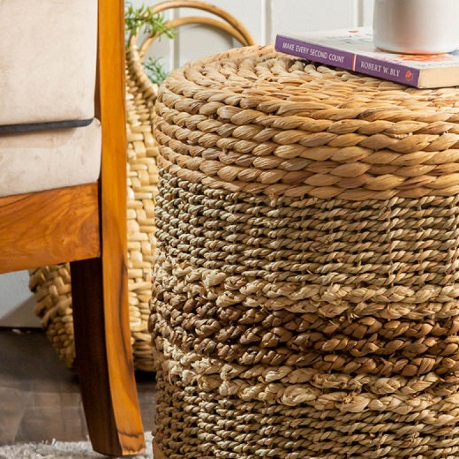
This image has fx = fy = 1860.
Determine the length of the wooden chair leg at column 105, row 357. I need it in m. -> Approximately 0.185m
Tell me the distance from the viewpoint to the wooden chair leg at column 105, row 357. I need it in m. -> Approximately 1.752m
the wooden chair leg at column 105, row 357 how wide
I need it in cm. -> Approximately 5.4cm
